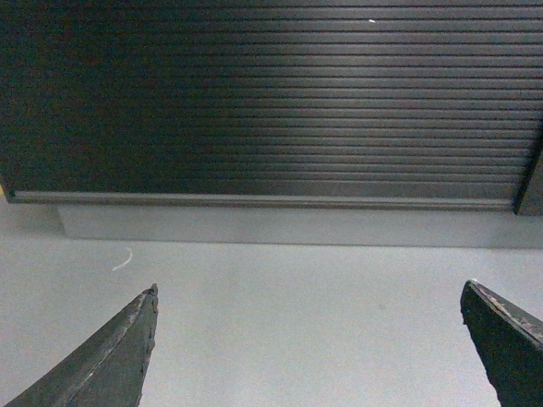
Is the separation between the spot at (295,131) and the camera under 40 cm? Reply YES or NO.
NO.
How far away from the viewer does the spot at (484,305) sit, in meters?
0.085 m.
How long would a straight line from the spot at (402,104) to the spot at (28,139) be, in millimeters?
913 mm.
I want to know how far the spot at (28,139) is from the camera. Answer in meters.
0.948 m.
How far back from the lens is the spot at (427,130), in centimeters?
85.8 cm.
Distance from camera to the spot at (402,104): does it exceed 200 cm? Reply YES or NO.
NO.
